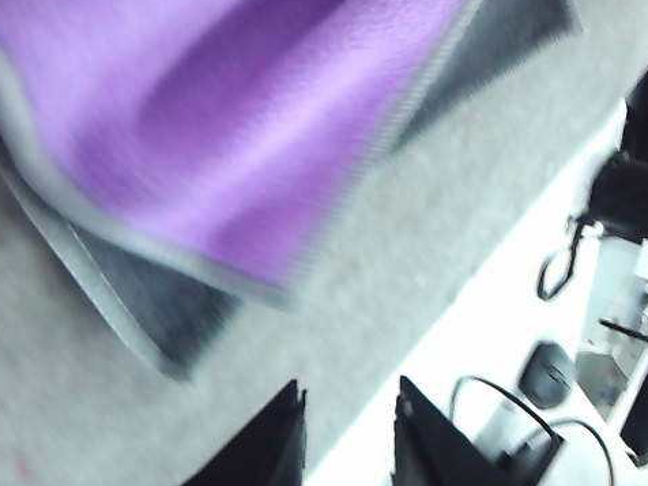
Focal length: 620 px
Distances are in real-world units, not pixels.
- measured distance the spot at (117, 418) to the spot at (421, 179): 6.5 inches.
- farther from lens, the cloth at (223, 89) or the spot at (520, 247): The spot at (520, 247).
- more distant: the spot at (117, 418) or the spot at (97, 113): The spot at (117, 418).
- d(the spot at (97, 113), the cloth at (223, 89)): 1.3 inches.
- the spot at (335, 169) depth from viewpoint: 7.0 inches.
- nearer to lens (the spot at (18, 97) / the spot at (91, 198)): The spot at (18, 97).
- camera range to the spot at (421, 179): 11.1 inches.
